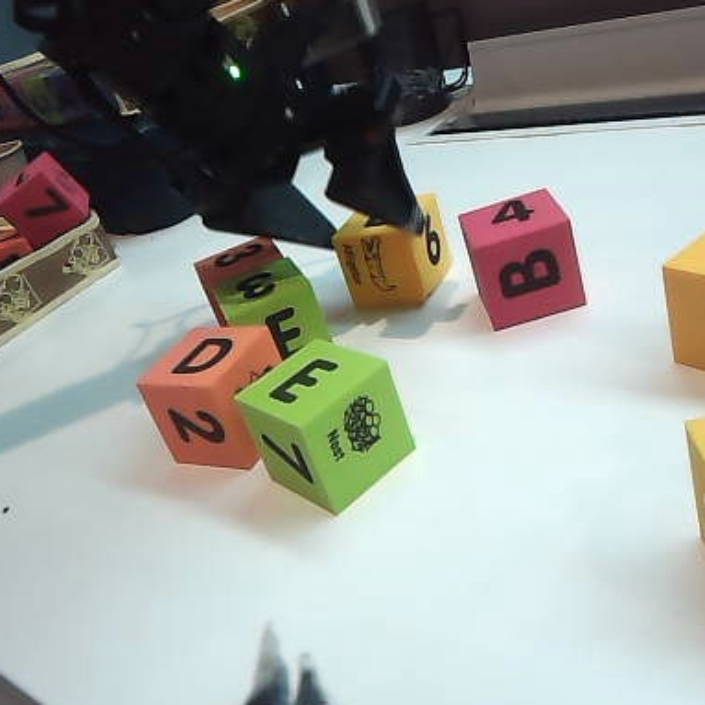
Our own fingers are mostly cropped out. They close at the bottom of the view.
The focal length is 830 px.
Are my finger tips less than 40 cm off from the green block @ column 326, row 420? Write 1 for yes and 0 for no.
1

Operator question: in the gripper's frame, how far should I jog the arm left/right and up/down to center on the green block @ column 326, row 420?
left 1.3 cm; down 12.0 cm

